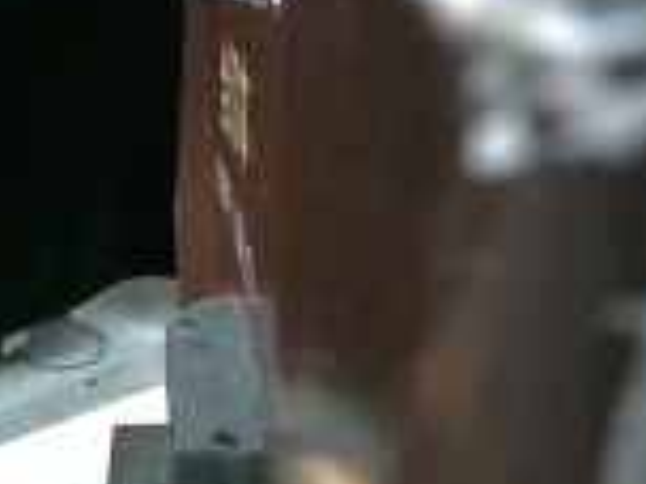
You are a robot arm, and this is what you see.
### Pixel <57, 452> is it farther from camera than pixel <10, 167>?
No

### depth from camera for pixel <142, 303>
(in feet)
6.1 ft

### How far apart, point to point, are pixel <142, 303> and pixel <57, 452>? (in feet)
4.6 ft

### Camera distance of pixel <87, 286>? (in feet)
5.4 ft

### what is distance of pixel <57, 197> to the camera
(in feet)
5.0 ft

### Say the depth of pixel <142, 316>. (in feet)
6.1 ft

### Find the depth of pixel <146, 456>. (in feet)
0.3 ft

